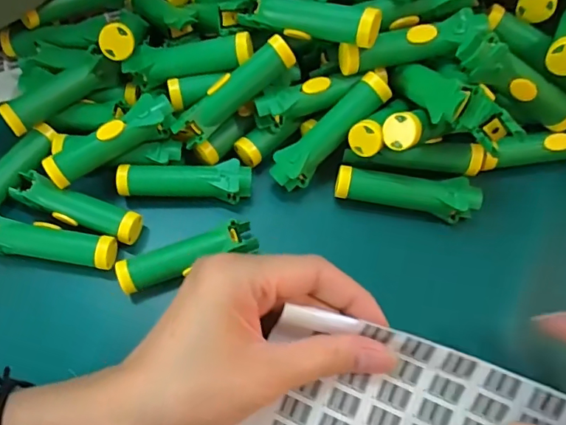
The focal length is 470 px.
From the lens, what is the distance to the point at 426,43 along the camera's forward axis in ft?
0.926

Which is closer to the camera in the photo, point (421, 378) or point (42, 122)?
point (421, 378)

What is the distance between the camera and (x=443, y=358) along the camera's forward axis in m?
0.224

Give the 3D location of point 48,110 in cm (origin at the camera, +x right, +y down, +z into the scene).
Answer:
(-14.8, -6.5, 28.7)

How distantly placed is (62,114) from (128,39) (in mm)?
68

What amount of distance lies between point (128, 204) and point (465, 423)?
0.219m

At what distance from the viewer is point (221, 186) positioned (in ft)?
0.913

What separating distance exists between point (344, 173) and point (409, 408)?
13.2 cm

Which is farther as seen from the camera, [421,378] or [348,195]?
[348,195]

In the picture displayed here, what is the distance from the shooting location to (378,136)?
26.7cm

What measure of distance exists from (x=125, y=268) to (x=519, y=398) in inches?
8.06

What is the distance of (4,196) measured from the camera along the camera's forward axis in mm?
274

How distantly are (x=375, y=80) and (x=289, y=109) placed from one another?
5.0 centimetres

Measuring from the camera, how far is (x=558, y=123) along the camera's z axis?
29.7 centimetres

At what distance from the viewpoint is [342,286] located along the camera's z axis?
0.726 feet

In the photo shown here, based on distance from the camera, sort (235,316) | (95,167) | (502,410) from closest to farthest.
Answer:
(235,316)
(502,410)
(95,167)

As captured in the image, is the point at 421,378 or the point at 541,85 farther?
the point at 541,85

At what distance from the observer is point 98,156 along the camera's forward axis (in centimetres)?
27.1

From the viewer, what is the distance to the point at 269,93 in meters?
0.284

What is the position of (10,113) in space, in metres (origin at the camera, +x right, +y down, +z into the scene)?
(-0.163, -0.060, 0.270)

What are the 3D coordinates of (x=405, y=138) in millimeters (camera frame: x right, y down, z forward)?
(64, -39, 260)

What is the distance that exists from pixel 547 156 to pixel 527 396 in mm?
149

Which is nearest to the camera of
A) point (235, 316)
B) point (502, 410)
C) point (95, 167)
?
point (235, 316)
